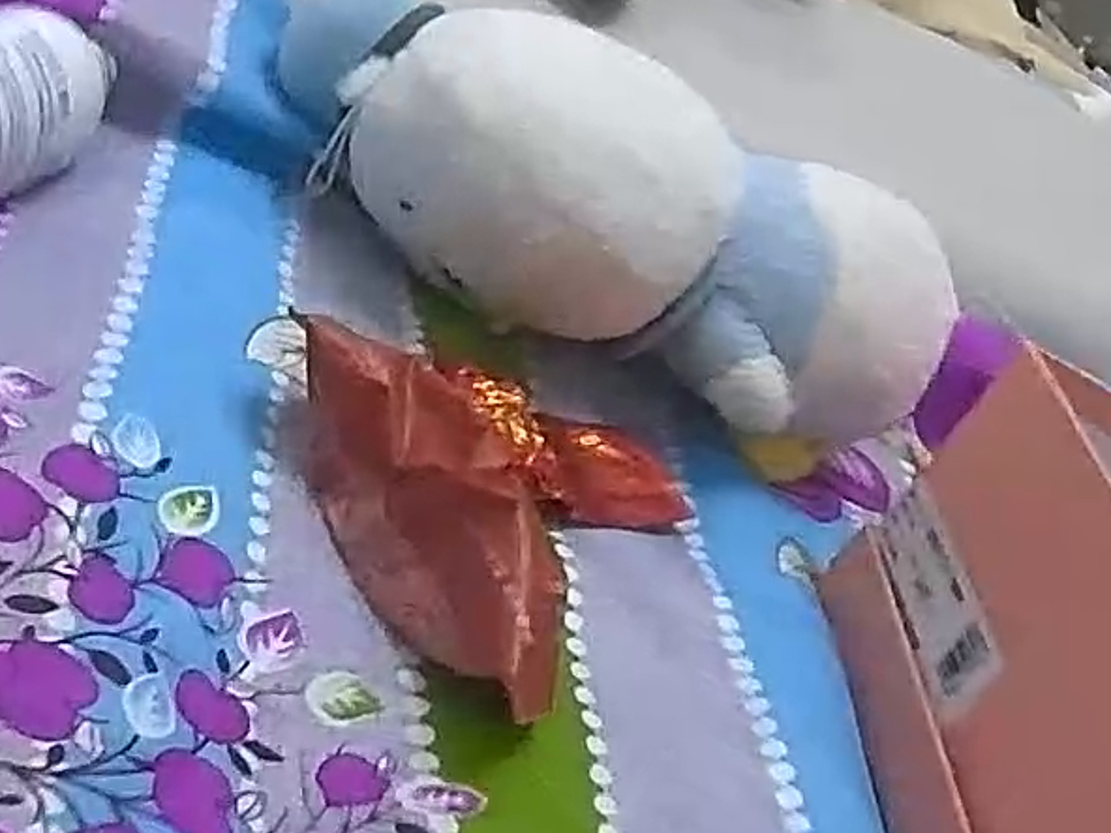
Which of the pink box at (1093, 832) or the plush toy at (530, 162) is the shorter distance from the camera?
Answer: pink box
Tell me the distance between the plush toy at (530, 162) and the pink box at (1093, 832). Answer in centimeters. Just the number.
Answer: 25.6
